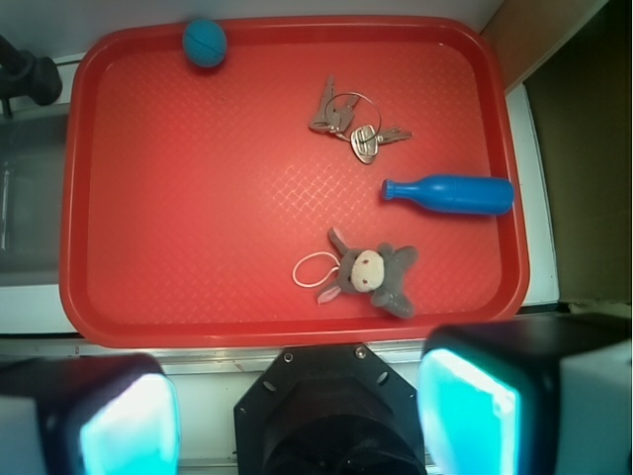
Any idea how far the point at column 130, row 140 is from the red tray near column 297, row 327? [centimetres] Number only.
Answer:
23.7
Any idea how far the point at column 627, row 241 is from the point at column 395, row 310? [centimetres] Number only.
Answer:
19.5
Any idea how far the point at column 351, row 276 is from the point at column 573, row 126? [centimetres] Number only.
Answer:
25.1
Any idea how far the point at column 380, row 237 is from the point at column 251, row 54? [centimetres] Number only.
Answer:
21.9
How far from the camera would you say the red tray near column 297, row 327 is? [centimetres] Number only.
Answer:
28.2
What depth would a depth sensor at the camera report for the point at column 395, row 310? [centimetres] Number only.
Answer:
26.9
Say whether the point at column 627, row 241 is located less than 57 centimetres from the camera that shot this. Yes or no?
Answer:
yes
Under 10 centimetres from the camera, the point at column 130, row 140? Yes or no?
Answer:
no
